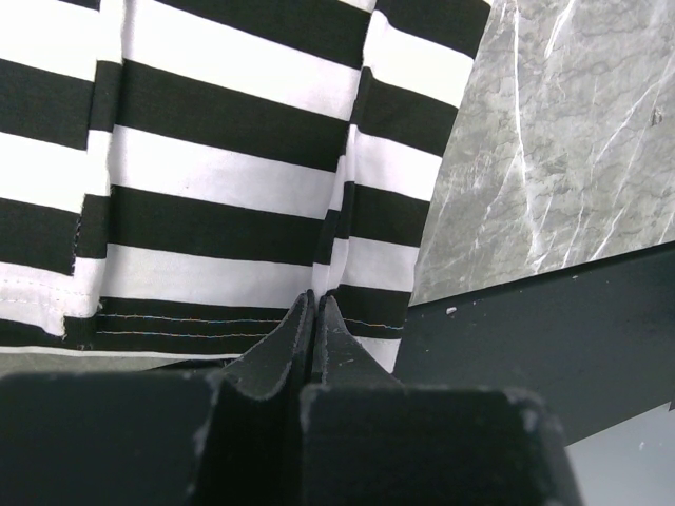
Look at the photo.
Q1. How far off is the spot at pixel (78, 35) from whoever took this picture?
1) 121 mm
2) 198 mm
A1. 1

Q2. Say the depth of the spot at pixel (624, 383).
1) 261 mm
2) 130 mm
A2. 1

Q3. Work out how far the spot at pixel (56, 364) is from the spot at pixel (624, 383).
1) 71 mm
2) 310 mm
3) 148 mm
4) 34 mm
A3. 2

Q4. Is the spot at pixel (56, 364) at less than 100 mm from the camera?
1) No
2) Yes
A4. 1

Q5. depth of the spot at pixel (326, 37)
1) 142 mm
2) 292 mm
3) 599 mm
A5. 1

